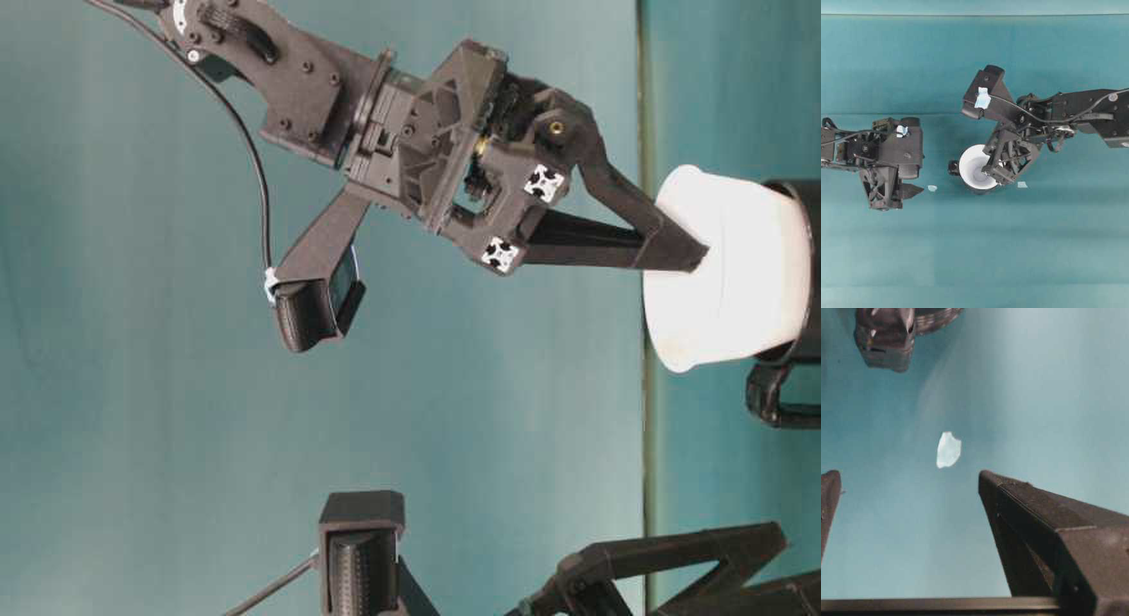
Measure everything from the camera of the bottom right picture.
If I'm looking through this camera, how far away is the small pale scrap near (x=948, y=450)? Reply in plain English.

From where the picture was taken, the small pale scrap near (x=948, y=450) is about 21.0 centimetres away.

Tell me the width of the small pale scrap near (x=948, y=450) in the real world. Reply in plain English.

To fit around the small pale scrap near (x=948, y=450), the fingers should spread 1.2 centimetres.

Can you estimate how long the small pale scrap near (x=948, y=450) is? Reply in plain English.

Tip to tip, the small pale scrap near (x=948, y=450) measures about 1.8 centimetres.

